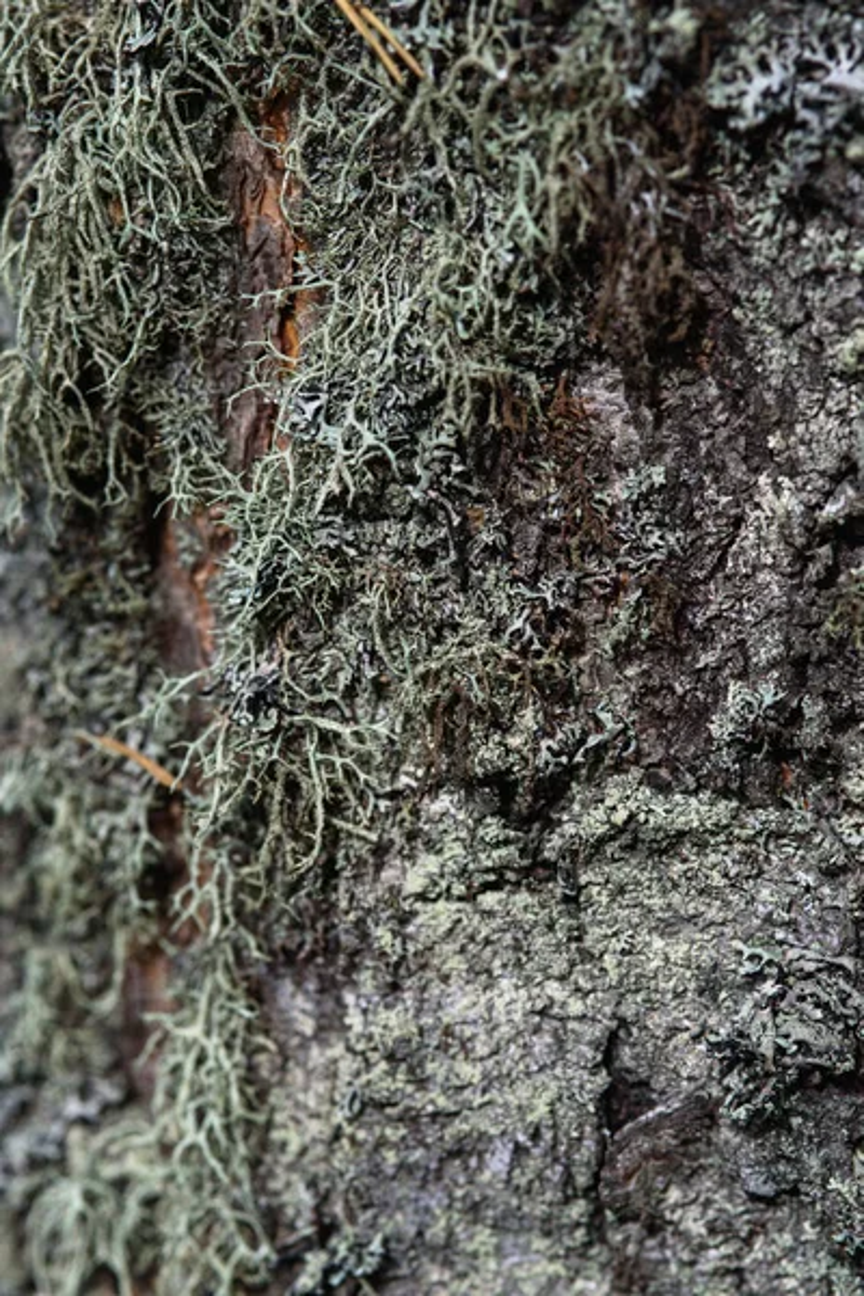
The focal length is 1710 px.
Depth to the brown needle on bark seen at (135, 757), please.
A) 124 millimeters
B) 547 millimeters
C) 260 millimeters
C
